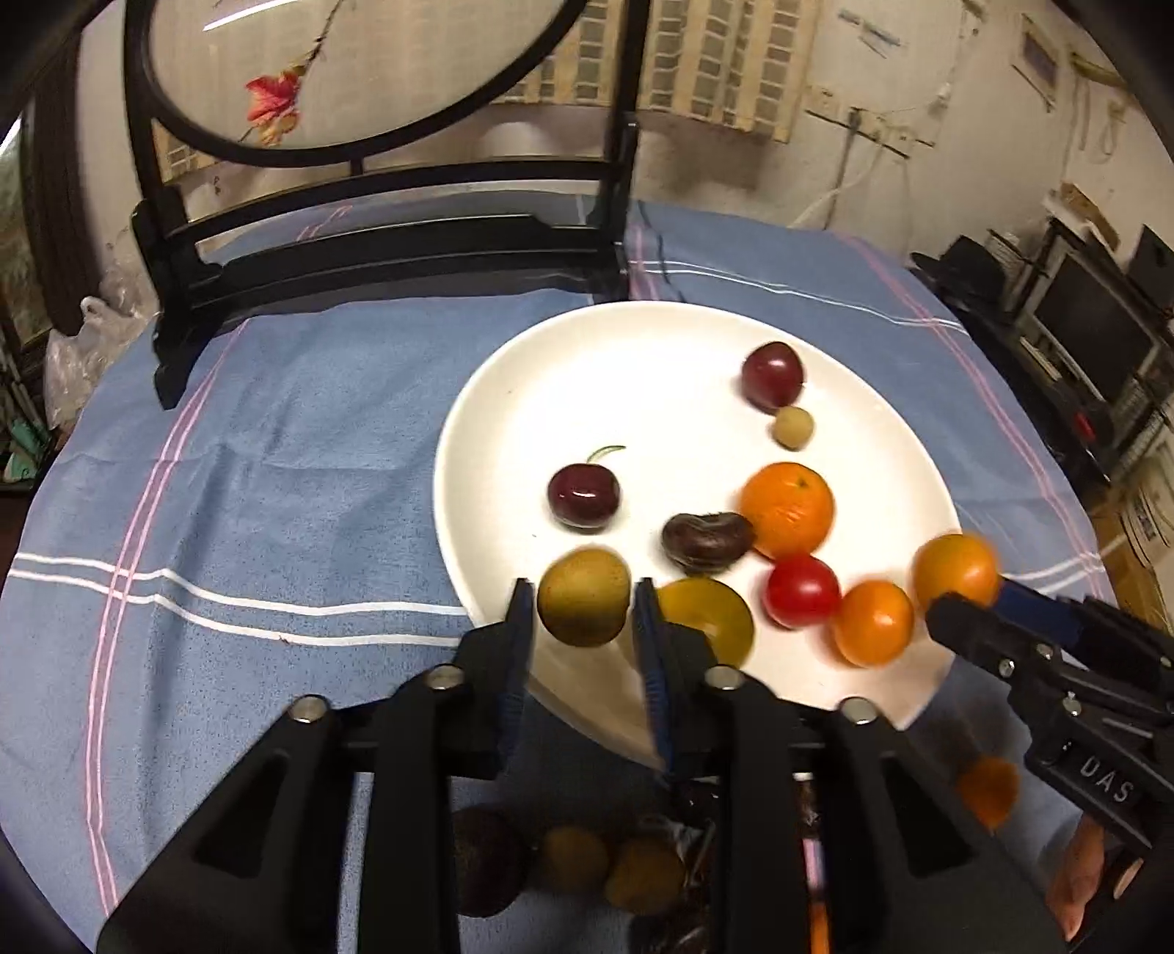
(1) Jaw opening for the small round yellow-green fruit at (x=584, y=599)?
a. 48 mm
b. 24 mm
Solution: b
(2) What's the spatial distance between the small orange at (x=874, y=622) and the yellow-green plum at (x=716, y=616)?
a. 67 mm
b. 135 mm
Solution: a
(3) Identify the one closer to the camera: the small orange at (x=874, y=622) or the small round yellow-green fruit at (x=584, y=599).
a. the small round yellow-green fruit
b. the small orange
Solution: a
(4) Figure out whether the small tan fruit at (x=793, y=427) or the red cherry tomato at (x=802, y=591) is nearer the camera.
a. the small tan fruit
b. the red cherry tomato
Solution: b
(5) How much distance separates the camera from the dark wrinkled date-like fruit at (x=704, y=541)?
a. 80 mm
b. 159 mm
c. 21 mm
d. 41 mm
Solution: b
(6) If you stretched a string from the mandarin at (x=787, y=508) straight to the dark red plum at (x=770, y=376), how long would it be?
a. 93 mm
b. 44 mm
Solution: a
